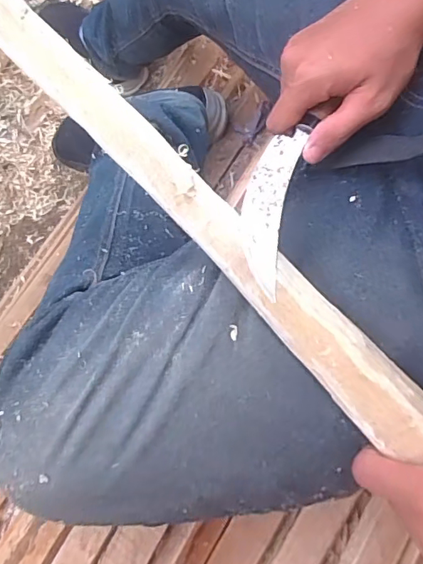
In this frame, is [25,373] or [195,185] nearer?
[195,185]

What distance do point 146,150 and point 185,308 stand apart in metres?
0.108

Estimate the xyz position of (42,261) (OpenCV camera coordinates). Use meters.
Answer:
(-0.245, -0.036, 0.698)

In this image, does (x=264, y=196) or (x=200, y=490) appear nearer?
(x=264, y=196)

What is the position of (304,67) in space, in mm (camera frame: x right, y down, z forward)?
(59, -136, 291)

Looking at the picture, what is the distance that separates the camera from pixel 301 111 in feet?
1.009

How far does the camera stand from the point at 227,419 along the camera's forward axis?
1.076ft

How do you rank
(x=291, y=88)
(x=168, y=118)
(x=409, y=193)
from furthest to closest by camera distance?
(x=168, y=118)
(x=409, y=193)
(x=291, y=88)

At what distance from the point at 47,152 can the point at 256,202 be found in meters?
0.713

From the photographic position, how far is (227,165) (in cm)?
62.0

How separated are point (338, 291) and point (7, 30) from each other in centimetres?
30.3

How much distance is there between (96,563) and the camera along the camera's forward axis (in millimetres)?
438

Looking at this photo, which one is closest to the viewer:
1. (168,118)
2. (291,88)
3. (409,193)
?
(291,88)

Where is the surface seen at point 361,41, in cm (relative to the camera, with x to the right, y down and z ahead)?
(9.4, -15.0, 28.6)

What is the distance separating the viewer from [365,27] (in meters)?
0.286

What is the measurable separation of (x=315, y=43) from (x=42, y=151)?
2.380 feet

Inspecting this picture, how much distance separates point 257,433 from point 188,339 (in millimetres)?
66

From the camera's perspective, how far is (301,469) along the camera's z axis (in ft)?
1.126

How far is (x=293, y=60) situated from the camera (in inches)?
11.69

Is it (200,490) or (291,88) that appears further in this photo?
(200,490)

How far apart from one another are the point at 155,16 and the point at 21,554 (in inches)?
22.83

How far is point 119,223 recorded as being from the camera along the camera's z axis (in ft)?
1.423

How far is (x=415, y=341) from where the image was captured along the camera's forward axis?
335mm
